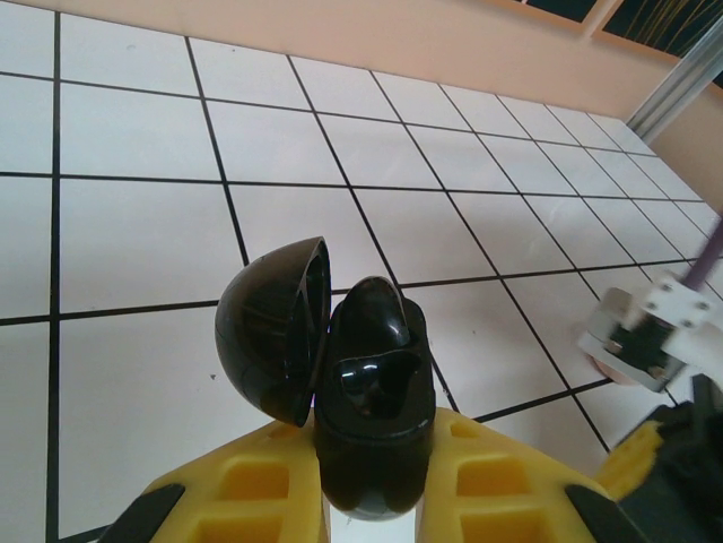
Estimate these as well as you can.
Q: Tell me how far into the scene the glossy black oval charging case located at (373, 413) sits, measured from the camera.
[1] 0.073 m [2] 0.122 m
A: 1
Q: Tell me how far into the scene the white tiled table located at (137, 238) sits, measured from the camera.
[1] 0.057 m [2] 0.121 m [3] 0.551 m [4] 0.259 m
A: 4
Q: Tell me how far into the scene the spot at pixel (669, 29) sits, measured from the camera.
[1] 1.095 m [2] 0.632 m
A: 2
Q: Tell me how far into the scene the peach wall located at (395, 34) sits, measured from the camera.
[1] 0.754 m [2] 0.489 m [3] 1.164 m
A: 2
